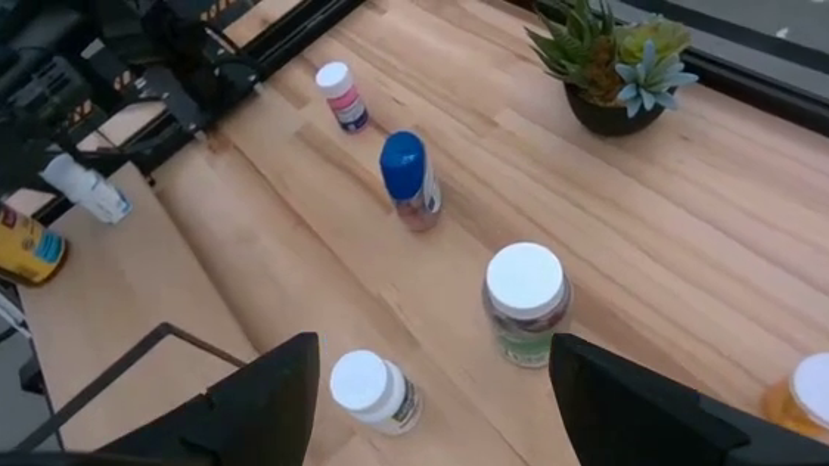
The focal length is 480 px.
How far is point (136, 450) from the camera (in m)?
0.058
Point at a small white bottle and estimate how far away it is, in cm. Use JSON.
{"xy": [370, 385], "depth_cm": 33.8}
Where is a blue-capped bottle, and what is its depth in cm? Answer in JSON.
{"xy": [413, 189], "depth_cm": 43.7}
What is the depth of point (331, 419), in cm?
43.4
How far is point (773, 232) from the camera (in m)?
0.397
